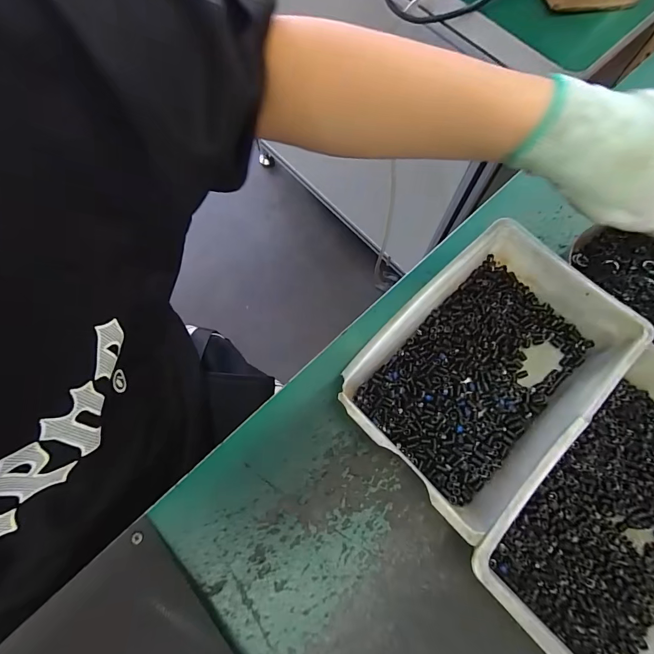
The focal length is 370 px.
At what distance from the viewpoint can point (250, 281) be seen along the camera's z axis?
1.234 metres

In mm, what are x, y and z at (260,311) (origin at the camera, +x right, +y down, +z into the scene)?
(-218, -48, 1218)

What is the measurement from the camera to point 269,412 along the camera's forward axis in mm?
303

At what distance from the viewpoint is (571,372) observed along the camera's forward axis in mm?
297

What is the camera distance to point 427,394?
0.959ft

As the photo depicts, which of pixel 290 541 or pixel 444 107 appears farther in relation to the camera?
pixel 290 541

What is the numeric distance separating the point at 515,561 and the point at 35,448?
315 millimetres

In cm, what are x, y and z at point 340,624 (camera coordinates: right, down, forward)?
(1.0, 20.9, 25.0)

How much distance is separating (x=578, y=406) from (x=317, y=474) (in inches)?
7.71

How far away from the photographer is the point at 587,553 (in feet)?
0.804

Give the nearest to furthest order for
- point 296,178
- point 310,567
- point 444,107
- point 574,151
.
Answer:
1. point 574,151
2. point 444,107
3. point 310,567
4. point 296,178

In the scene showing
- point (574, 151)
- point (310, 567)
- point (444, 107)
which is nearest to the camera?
point (574, 151)

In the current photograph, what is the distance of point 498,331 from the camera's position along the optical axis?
306 mm

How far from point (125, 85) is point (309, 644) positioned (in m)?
0.355

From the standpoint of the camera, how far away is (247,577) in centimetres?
26.0

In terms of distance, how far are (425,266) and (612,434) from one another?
19.8cm

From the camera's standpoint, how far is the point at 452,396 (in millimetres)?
290

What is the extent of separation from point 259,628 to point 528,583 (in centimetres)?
18.8

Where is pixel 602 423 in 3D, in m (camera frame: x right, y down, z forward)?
(0.207, 0.073, 0.269)

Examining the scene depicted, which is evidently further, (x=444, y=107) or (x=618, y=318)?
(x=618, y=318)

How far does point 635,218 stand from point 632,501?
20.2 cm

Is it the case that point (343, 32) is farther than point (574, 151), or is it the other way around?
point (343, 32)

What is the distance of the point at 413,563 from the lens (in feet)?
0.860
